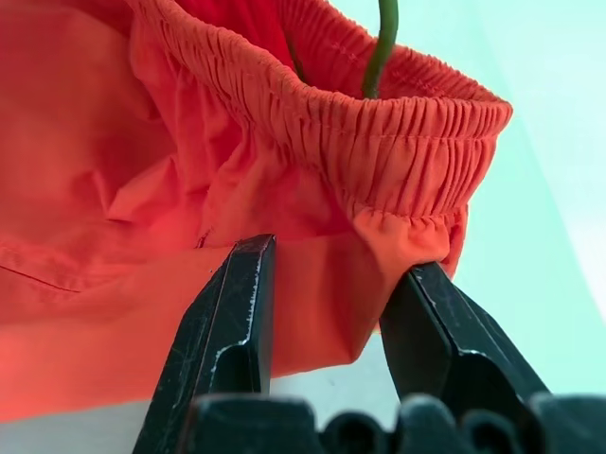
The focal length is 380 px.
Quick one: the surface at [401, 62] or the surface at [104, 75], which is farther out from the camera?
the surface at [104, 75]
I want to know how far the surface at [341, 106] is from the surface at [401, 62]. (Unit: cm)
4.9 cm
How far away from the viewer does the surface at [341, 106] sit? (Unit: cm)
7.2 cm
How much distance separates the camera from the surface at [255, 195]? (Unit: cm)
11.6 cm
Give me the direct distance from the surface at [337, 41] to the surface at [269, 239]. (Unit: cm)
7.1 cm
